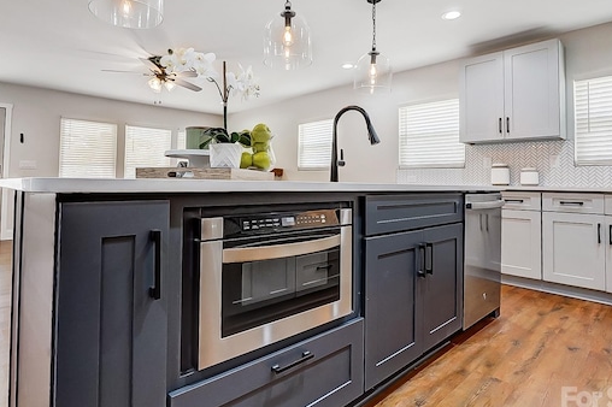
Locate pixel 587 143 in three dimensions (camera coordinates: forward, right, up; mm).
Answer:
(3728, 2747, 584)

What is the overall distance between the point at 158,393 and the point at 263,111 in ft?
23.1

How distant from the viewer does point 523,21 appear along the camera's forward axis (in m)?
3.63

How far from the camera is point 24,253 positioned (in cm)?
105

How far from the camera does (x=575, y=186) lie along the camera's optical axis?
3780 millimetres

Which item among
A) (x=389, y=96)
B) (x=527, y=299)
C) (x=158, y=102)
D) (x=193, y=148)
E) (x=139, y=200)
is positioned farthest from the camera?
(x=158, y=102)

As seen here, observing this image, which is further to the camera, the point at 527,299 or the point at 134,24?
the point at 527,299

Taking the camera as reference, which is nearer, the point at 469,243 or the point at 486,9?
the point at 469,243

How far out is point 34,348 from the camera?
34.8 inches

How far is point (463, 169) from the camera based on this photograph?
184 inches

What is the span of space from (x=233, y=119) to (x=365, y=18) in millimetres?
5156

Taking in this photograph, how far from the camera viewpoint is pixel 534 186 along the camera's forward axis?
3.92 m

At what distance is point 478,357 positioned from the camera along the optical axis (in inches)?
81.9

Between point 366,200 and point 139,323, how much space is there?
0.94m

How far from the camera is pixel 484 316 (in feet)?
8.20

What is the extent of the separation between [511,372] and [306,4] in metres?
3.14

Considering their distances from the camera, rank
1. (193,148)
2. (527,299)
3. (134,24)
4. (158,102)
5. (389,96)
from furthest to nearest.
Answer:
(158,102)
(389,96)
(527,299)
(134,24)
(193,148)

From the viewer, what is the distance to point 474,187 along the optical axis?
7.54 ft

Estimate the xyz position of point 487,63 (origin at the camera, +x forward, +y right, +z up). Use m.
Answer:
(4.07, 1.94, 1.51)

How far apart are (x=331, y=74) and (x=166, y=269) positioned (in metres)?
5.03

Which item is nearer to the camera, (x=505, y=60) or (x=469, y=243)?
(x=469, y=243)

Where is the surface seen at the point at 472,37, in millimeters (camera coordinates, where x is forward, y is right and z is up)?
(4038, 1776, 1767)

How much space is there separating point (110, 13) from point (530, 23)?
12.1ft
